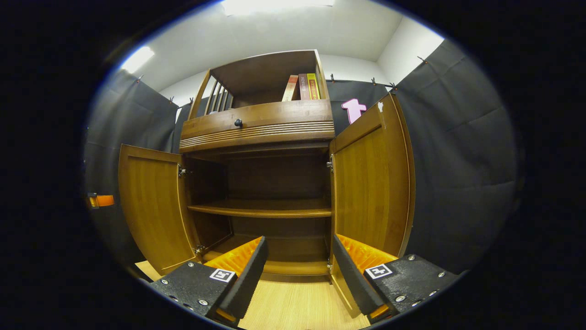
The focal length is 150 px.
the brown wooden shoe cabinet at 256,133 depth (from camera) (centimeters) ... 42
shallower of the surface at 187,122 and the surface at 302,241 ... surface at 187,122
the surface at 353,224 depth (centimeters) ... 27
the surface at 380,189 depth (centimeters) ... 18
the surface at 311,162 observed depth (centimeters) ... 83
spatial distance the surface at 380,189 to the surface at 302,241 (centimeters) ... 78
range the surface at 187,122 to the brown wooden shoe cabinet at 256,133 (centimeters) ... 33
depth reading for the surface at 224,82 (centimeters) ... 71
